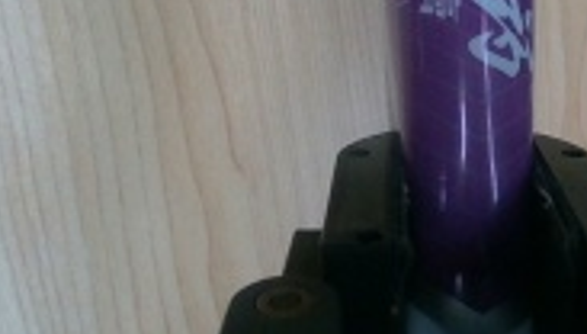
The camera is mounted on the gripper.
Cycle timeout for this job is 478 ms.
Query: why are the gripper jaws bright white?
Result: They aren't, they're black.
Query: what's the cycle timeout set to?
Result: 478 ms
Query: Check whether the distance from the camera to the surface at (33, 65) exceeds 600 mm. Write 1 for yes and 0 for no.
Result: 0
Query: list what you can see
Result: A purple cylindrical item, black gripper jaws and a light wood-grain surface.
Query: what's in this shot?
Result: A shiny purple cylindrical item with pale markings sits between black gripper jaws, above a light wood-grain surface.
